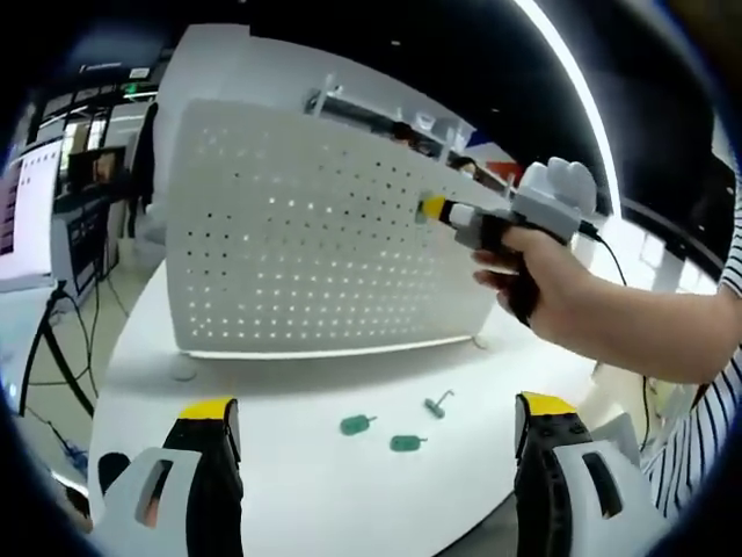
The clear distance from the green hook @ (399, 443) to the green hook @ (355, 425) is 0.038m.
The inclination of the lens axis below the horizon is 21°.
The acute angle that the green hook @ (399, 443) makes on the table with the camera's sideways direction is 3°.
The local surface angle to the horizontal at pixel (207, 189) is 90°.
